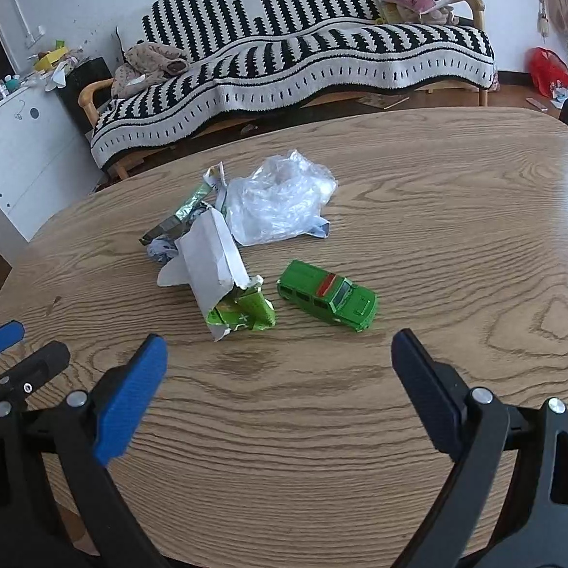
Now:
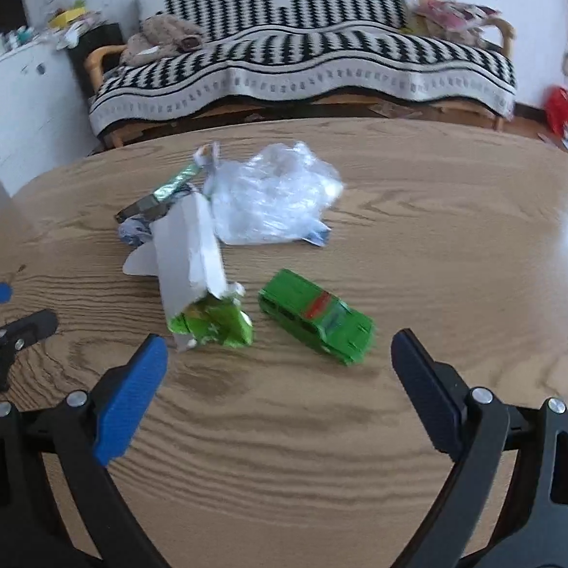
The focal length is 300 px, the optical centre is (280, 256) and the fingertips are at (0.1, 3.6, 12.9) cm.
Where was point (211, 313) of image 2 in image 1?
[240, 303]
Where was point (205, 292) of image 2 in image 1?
[233, 286]
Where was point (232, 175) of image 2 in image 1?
[239, 189]
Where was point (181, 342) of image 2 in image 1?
[217, 333]
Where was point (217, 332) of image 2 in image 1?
[246, 320]
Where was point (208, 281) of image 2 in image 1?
[234, 277]
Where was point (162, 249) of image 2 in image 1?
[190, 259]
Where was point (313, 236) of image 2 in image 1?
[316, 230]
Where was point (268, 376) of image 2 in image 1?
[293, 350]
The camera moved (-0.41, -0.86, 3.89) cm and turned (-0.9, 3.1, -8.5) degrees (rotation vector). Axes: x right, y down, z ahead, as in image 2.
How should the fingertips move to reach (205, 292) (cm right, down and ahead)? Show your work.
In image 1: (233, 286)
Lens distortion: too large to triangulate
Depth ≈ 15.8 cm
Right of the camera ≈ -4.1 cm
Down from the camera ≈ 2.0 cm
Offset = (right, down, depth) − fingertips = (-4.1, 2.0, 15.8) − (0.1, 3.6, 12.9) = (-4.2, -1.6, 2.9) cm
Is that point where the fingertips would close? no
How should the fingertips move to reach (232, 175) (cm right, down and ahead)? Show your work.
In image 1: (239, 189)
Lens distortion: small
Without the rotation = (239, 189) rotated by (0.9, -3.1, 8.5) degrees = (233, 177)
Shift in y = 177 − 175 = 2 px, too small to triangulate
Depth ≈ 18.9 cm
Right of the camera ≈ -3.2 cm
Down from the camera ≈ -5.3 cm
Offset = (right, down, depth) − fingertips = (-3.2, -5.3, 18.9) − (0.1, 3.6, 12.9) = (-3.3, -8.9, 6.0) cm
Is that point where the fingertips would close? no
